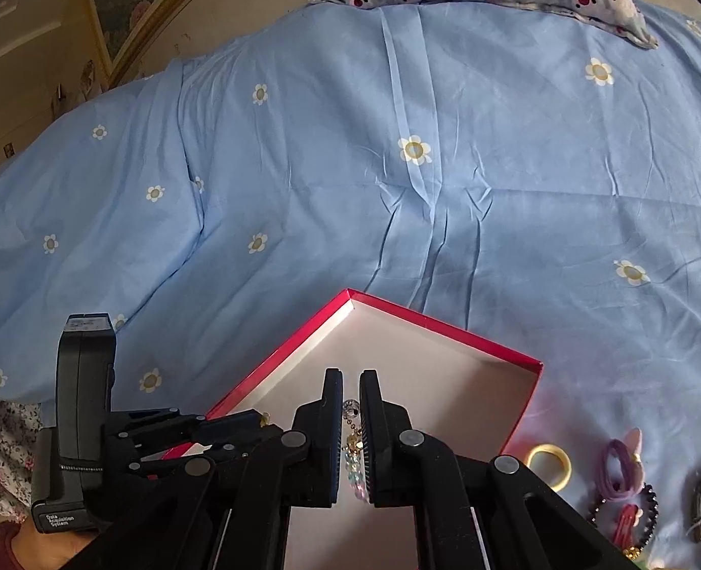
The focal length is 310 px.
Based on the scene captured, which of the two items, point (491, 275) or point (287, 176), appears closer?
point (491, 275)

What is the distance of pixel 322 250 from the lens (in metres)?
0.481

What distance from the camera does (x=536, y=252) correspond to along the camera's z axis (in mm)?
318

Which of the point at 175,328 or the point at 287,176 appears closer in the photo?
the point at 175,328

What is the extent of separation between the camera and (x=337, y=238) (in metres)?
0.476

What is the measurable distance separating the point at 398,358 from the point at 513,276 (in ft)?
0.500

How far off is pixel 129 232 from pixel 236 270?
0.327 metres

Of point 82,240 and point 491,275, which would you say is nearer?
point 491,275

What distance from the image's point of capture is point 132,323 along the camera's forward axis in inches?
20.35

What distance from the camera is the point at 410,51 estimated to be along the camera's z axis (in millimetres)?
365

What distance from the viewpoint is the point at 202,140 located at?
2.051 ft

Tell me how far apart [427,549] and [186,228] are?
754 mm

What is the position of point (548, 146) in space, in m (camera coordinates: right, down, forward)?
(0.266, -0.189, 0.326)

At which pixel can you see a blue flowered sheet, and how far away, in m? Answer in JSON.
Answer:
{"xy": [442, 202], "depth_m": 0.406}

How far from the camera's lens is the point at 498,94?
0.341 m

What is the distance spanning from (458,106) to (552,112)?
13.8 centimetres

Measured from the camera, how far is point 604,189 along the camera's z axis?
0.290 metres

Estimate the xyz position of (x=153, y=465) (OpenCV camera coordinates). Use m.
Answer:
(-0.103, 0.093, 0.117)
